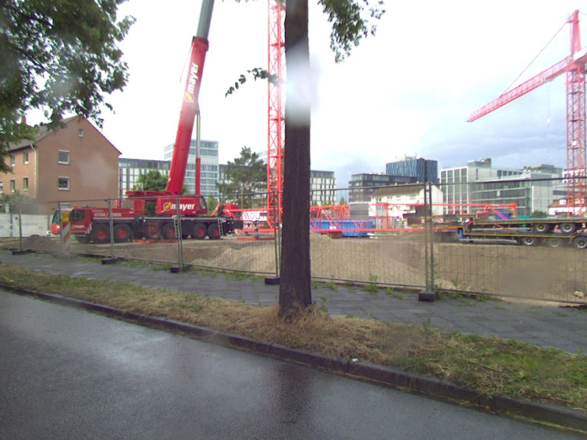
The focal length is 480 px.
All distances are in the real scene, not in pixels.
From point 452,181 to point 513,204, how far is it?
30.0m

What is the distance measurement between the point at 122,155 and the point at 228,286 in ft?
164

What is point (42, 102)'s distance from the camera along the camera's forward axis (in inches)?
622

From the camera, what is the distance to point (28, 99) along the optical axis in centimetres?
1662

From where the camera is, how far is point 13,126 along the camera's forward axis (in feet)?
85.3

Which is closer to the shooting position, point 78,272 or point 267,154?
point 78,272

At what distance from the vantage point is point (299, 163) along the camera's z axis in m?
6.03

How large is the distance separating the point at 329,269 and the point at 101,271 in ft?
44.2

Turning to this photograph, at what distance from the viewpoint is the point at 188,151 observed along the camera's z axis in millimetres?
40972

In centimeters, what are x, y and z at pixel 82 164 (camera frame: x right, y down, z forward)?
(-2323, -600, 5178)

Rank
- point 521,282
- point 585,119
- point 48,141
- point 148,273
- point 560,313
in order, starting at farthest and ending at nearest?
1. point 585,119
2. point 48,141
3. point 521,282
4. point 560,313
5. point 148,273

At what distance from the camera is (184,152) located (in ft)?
134

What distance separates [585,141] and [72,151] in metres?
78.6

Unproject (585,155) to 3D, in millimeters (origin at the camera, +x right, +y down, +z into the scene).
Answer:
(47942, -10332, 82209)

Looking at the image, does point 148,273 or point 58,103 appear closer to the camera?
point 148,273

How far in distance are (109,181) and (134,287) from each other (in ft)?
158

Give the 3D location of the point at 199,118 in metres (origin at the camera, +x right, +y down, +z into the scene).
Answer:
(-8.18, -8.58, 41.40)

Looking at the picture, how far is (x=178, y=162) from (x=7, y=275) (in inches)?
1143

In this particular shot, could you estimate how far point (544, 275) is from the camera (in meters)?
28.5

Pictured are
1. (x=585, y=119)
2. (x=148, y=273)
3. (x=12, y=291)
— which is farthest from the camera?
(x=585, y=119)

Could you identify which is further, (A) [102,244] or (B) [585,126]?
(B) [585,126]

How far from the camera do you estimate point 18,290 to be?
998cm

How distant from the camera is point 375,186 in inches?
360
